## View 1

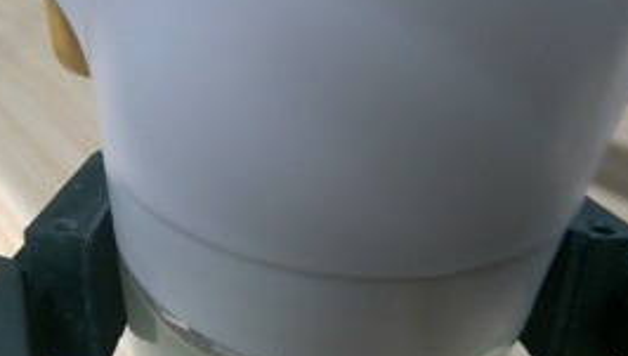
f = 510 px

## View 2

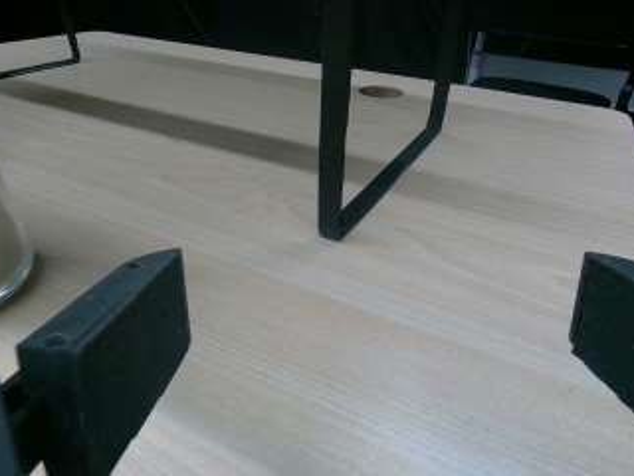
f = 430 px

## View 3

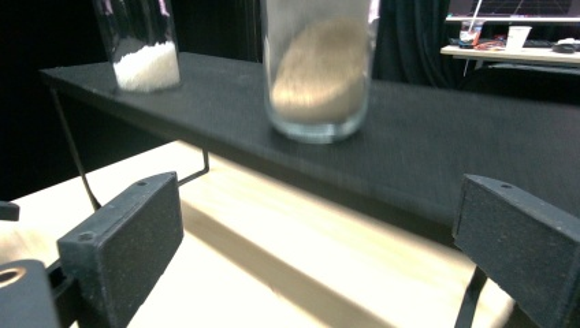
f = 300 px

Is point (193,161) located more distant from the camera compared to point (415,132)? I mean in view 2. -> nope
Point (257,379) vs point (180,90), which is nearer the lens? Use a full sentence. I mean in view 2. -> Point (257,379) and point (180,90) differ in depth, and the closer of them is point (257,379).
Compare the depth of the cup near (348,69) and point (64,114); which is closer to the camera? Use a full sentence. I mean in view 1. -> Of the cup near (348,69) and point (64,114), the lower depth value goes to the cup near (348,69).
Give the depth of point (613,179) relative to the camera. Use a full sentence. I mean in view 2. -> From where the picture was taken, point (613,179) is about 0.233 m away.
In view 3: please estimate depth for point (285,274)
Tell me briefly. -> Point (285,274) lies at roughly 0.317 m from the camera.
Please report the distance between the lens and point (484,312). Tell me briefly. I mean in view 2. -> Point (484,312) has a depth from the camera of 0.142 m.
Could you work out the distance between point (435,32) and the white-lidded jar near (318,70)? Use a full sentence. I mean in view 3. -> A string stretched from point (435,32) to the white-lidded jar near (318,70) would measure 2.337 m.
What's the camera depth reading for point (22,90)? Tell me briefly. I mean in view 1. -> The camera sees point (22,90) at a depth of 0.251 m.
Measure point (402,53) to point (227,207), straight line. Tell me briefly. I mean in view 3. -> From point (402,53) to point (227,207) it is 2.140 m.
